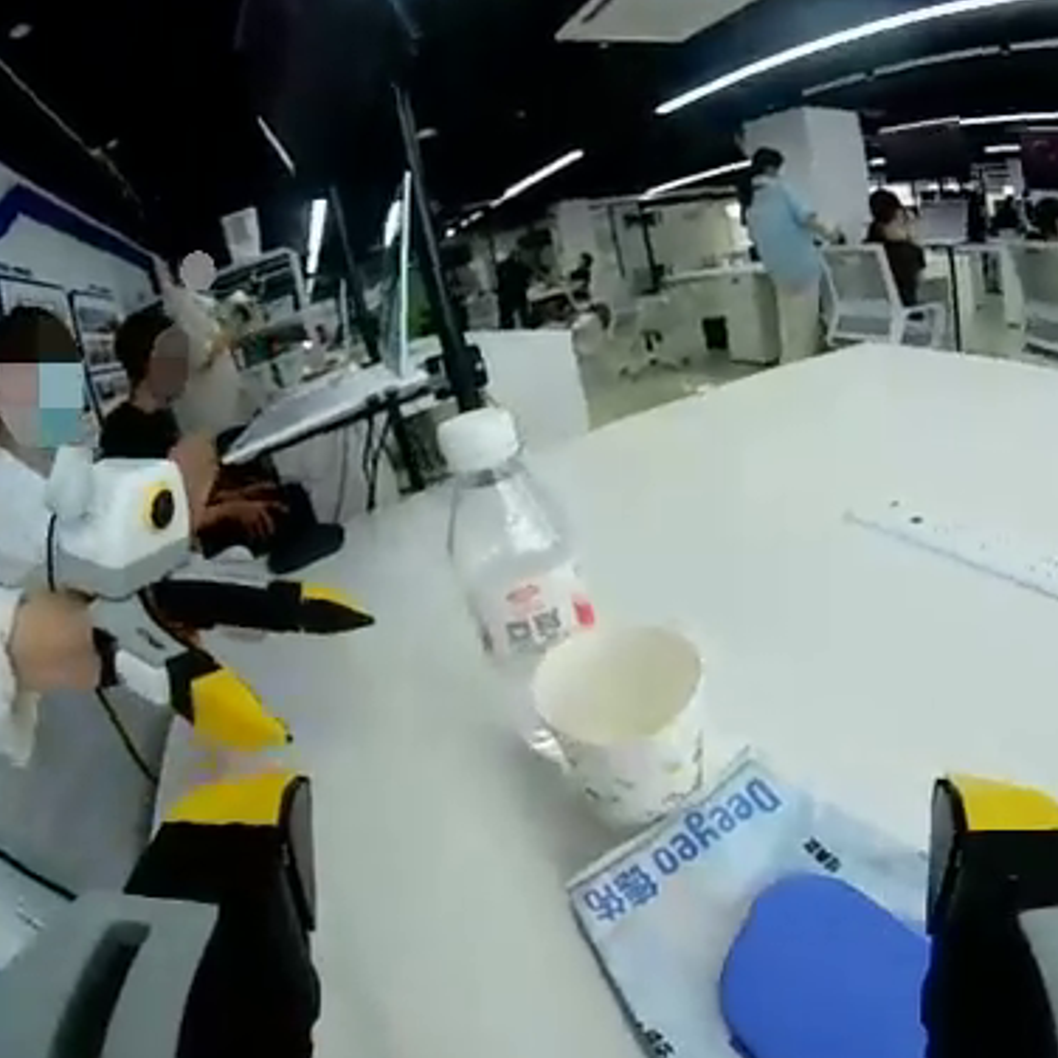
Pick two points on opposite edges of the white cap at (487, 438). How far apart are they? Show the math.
Real size: about 3.1 cm
Endpoints: (443, 449), (517, 431)
Size in the image = sqrt((517 - 443)^2 + (449 - 431)^2) = 76 px
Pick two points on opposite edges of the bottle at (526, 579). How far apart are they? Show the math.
Real size: about 4.8 cm
Endpoints: (469, 600), (575, 563)
Size in the image = sqrt((575 - 469)^2 + (600 - 563)^2) = 112 px
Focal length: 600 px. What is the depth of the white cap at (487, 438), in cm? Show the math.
Distance = focal length * real size / size in the image = 600 * 3.1 / 76 = 24.5 cm
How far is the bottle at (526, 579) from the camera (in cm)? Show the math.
Distance = focal length * real size / size in the image = 600 * 4.8 / 112 = 25.7 cm
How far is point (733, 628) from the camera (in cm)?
36.3
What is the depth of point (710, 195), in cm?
495.7
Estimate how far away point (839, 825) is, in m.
0.203
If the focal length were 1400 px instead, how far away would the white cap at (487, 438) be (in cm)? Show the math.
Distance = focal length * real size / size in the image = 1400 * 3.1 / 76 = 57.1 cm
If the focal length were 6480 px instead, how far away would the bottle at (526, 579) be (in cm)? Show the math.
Distance = focal length * real size / size in the image = 6480 * 4.8 / 112 = 277.7 cm
